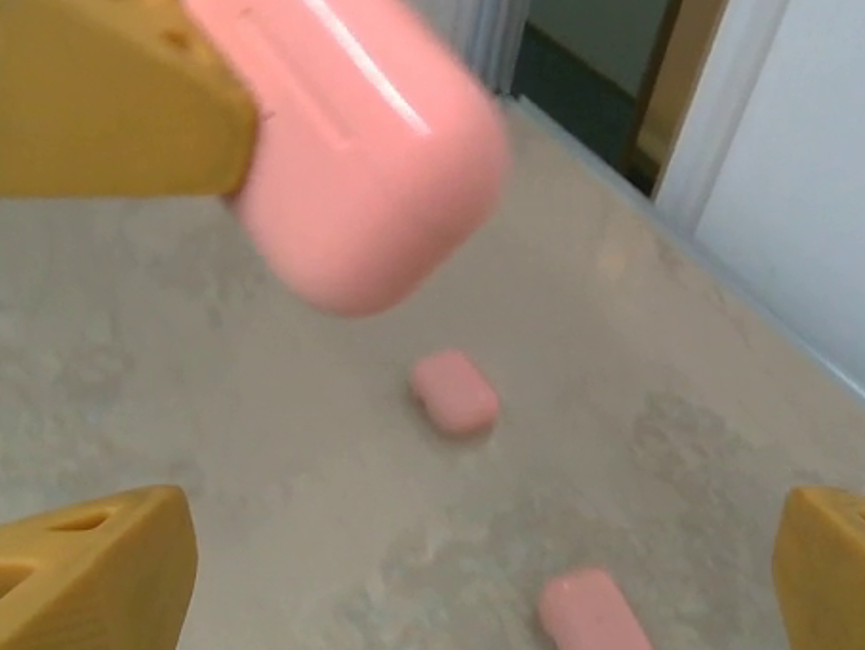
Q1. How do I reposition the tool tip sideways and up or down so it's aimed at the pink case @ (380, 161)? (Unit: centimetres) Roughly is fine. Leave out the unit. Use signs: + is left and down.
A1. [1, -4]

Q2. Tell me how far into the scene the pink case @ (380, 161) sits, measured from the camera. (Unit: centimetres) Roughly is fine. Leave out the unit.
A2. 10

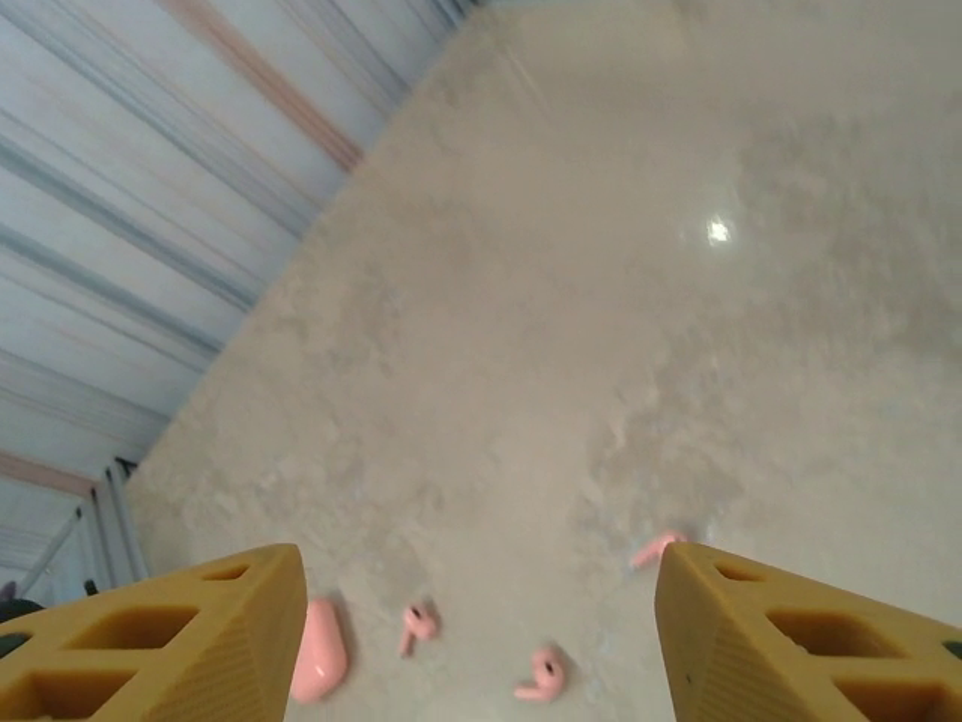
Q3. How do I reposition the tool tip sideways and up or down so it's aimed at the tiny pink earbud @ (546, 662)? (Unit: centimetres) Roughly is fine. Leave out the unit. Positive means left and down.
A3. [-3, 21]

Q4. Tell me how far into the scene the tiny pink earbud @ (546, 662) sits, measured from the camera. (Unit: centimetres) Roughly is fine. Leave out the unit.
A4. 30

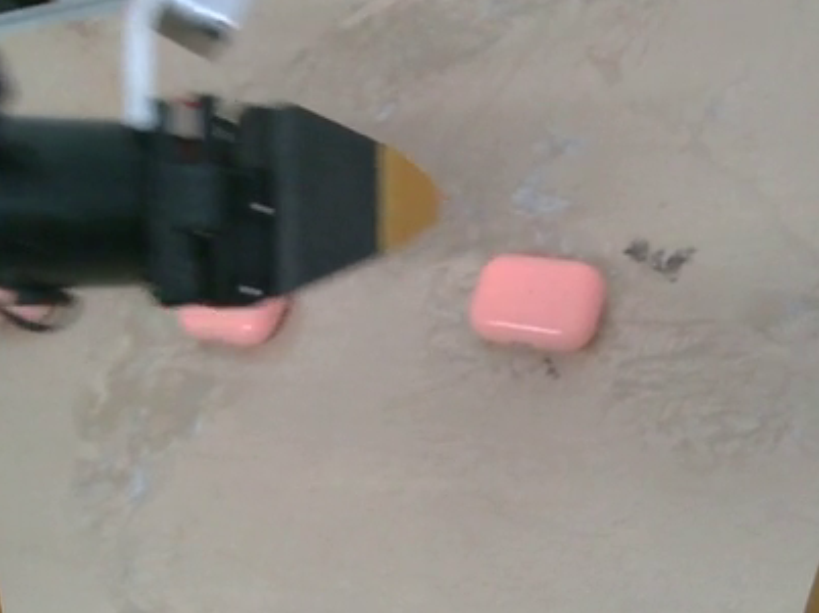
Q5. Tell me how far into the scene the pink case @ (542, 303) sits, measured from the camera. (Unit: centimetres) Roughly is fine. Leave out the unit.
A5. 36

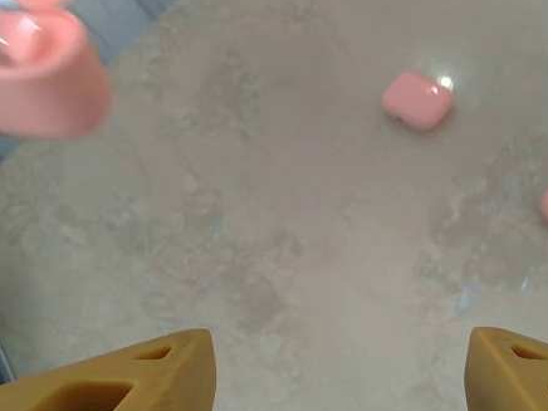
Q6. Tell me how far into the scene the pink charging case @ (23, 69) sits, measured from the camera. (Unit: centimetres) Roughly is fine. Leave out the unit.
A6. 10

